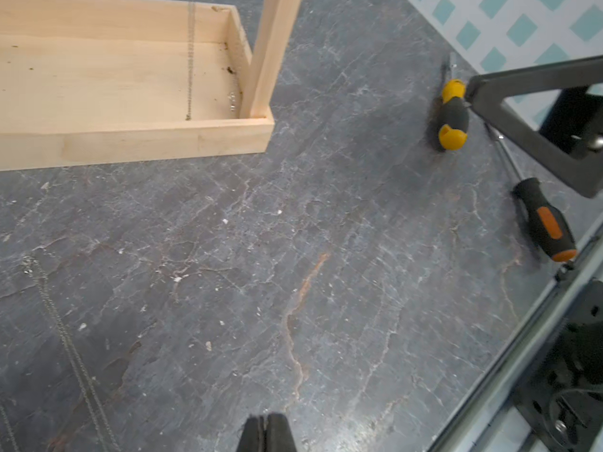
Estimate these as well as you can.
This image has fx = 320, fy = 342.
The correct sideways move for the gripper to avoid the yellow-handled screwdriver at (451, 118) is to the left.
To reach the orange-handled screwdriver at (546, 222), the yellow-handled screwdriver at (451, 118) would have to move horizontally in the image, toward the right.
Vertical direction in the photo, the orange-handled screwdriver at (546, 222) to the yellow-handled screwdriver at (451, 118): up.
